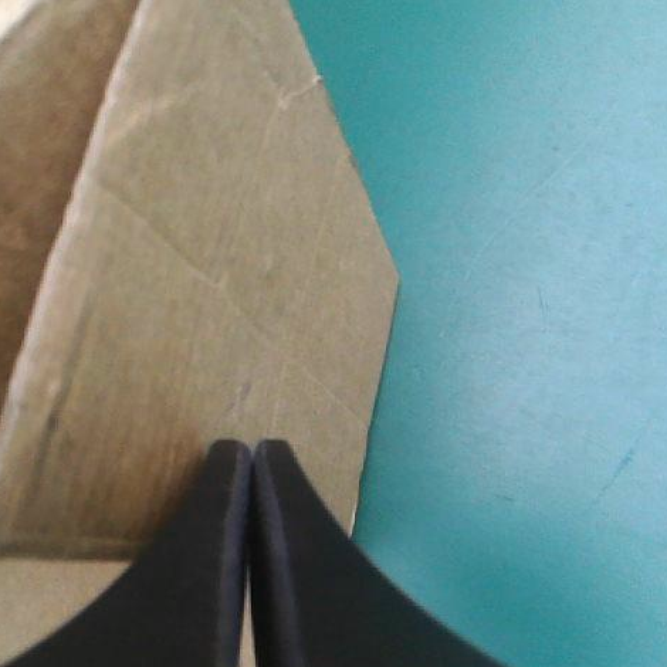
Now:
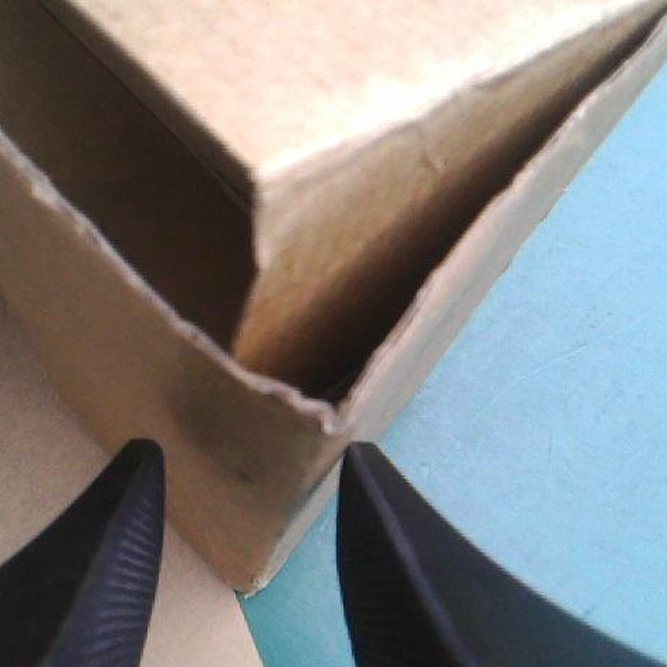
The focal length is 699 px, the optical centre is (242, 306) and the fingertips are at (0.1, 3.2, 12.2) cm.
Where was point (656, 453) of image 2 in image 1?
[663, 261]
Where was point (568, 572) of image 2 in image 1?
[594, 425]
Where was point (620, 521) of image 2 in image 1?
[641, 350]
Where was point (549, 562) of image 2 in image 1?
[571, 422]
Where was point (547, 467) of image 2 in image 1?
[543, 322]
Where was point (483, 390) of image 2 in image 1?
[455, 267]
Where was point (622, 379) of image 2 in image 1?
[604, 193]
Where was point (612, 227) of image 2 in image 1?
[549, 26]
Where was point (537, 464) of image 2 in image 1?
[531, 323]
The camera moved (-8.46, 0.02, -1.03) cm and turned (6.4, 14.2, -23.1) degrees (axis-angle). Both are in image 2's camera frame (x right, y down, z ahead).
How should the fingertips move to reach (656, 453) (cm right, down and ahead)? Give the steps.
Same point in image 1: (663, 261)
Lens distortion: small
Without the rotation = (663, 261) rotated by (-6.4, -14.2, 23.1) degrees = (432, 459)
Parallax in x = 432 - 656 = -224 px
Pixels from centre = 432 - 242 = 190 px
Depth = (focal length * move right - pixels from centre * move ahead) / parallax = (699 * (-8.46) - 190 * (-1.03)) / (-224) = (-5913.54 - (-195.7)) / (-224) = -5717.84 / (-224) = 25.5 cm
Right of the camera ~ 14.9 cm
Down from the camera ~ 5.3 cm
Offset = (right, down, depth) - fingertips = (14.9, 5.3, 25.5) - (0.1, 3.2, 12.2) = (14.8, 2.1, 13.3) cm
Between the fingers? no
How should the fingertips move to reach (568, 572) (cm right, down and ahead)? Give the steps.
Same point in image 1: (594, 425)
Lens distortion: small
Without the rotation = (594, 425) rotated by (-6.4, -14.2, 23.1) degrees = (325, 584)
Parallax in x = 325 - 568 = -243 px
Pixels from centre = 325 - 242 = 83 px
Depth = (focal length * move right - pixels from centre * move ahead) / parallax = (699 * (-8.46) - 83 * (-1.03)) / (-243) = (-5913.54 - (-85.49)) / (-243) = -5828.05 / (-243) = 24.0 cm
Right of the camera ~ 11.0 cm
Down from the camera ~ 9.0 cm
Offset = (right, down, depth) - fingertips = (11.0, 9.0, 24.0) - (0.1, 3.2, 12.2) = (10.9, 5.8, 11.8) cm
Between the fingers? no
